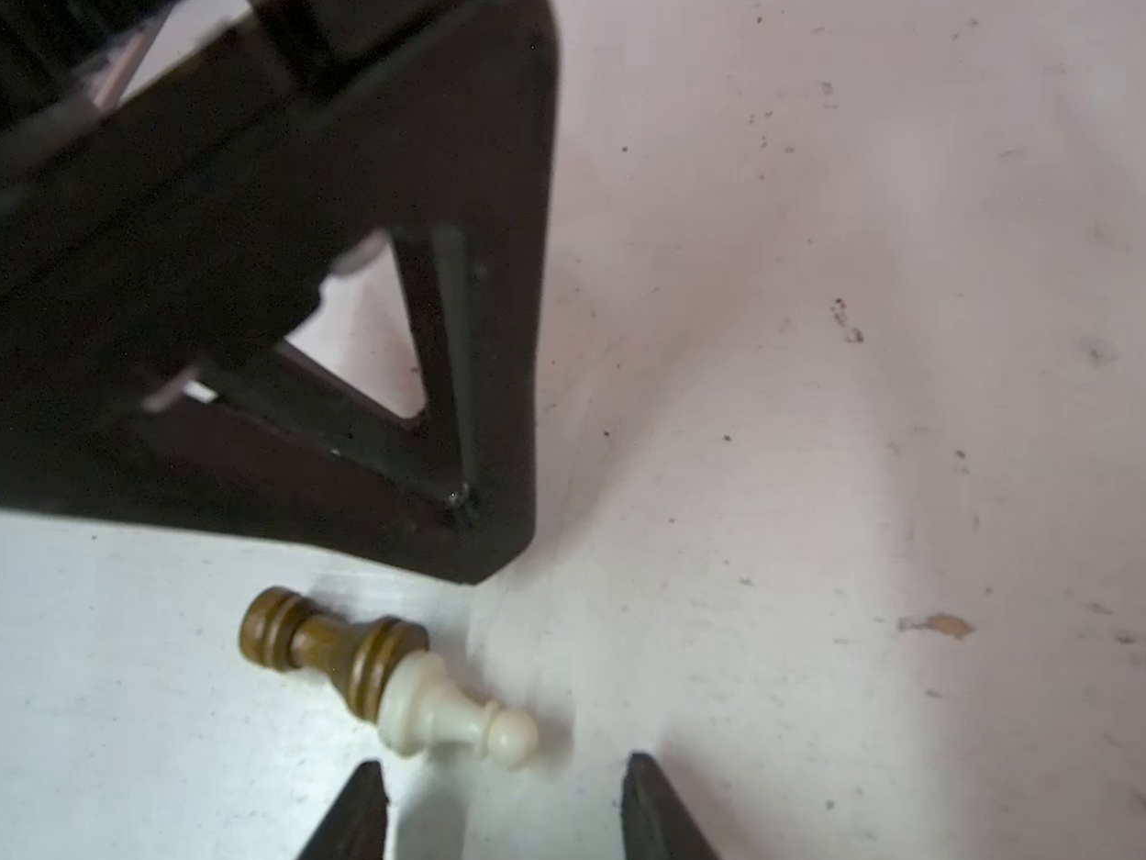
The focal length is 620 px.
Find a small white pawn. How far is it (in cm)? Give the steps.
Pixel: (431, 712)
Edge pixels: (386, 685), (518, 769)
Size in the image = √((518 − 386)² + (769 − 685)²) = 156 px
Real size ≈ 2.4 cm
Depth = focal length × real size ÷ size in the image = 620 × 2.4 ÷ 156 = 9.5 cm
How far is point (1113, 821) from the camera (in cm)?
8.8
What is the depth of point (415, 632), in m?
0.106
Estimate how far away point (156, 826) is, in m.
0.109
